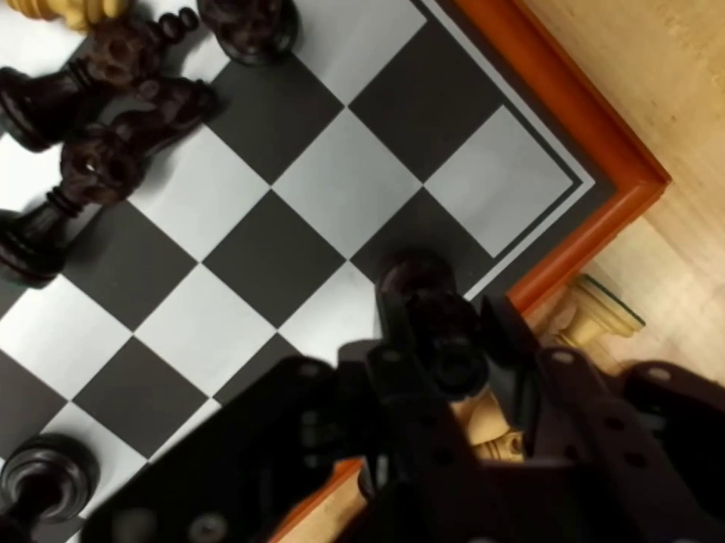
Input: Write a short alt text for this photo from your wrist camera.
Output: A robot gripper reaches over a wooden-framed chessboard with dark chess pieces scattered on it.
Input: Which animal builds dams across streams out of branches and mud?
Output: The beaver
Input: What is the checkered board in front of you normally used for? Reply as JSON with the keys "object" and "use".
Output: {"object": "chessboard", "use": "playing chess"}
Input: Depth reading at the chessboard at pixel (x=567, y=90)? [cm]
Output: 20.4cm
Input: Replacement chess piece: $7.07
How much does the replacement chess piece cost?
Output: $7.07
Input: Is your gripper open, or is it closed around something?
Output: Your gripper appears to be closed around a dark chess piece.
